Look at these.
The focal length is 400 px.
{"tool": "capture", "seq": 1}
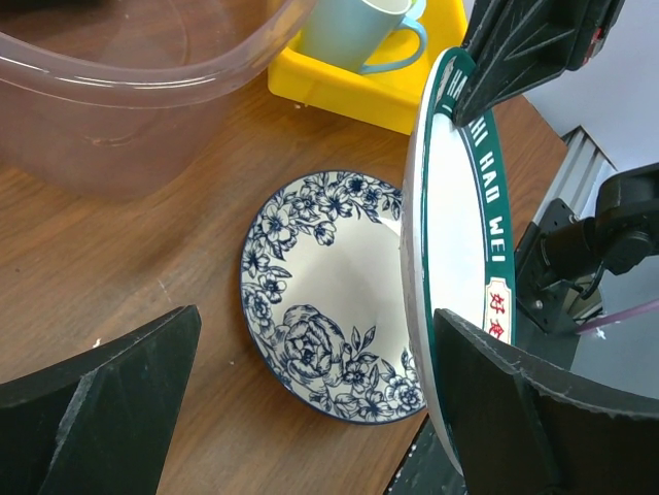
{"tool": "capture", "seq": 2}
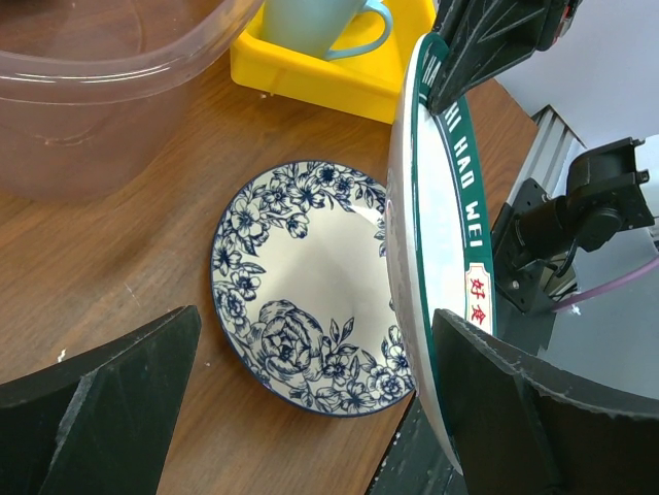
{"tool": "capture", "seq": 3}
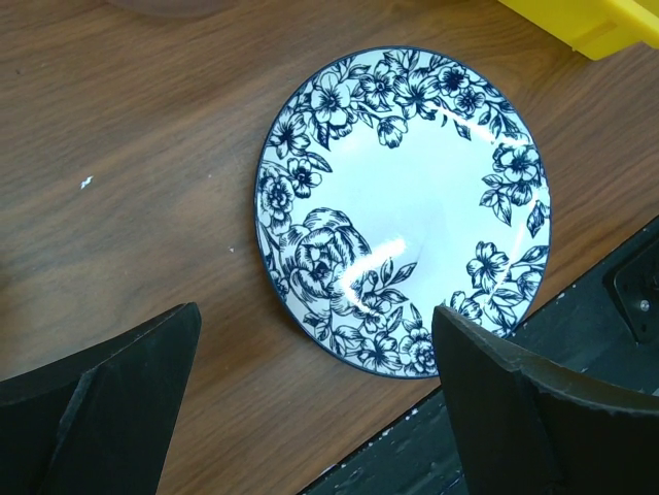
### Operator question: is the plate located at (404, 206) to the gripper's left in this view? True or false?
false

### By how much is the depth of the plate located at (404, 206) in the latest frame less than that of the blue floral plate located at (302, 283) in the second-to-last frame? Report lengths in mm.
51 millimetres

